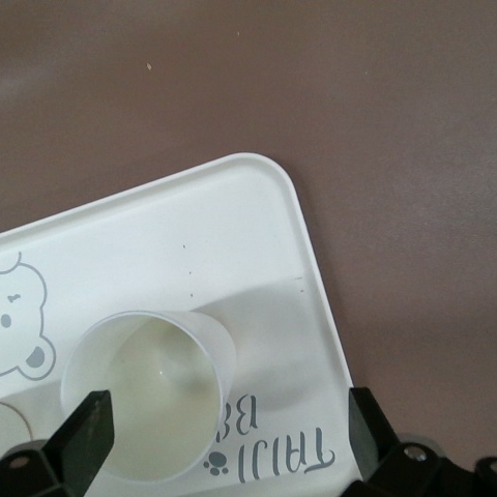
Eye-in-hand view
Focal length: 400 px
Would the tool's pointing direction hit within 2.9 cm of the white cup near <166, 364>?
Nope
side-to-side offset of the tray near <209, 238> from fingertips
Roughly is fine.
Left by 2 cm
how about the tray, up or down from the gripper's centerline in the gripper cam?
Up
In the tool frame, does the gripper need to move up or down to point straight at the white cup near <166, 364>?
Down
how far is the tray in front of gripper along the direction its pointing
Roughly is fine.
10 cm
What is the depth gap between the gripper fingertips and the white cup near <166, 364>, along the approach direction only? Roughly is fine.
10 cm
